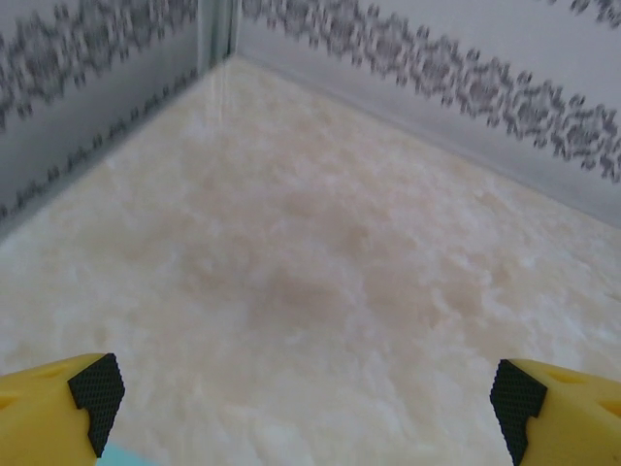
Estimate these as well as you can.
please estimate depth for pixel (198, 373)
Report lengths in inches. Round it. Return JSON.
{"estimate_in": 10}
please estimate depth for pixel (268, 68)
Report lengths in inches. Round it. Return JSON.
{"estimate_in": 20}
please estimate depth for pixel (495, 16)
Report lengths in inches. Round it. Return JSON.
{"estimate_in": 15}
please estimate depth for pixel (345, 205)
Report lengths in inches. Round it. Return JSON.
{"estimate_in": 15}
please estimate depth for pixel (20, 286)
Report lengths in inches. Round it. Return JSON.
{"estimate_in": 11}
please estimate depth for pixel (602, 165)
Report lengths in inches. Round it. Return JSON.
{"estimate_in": 17}
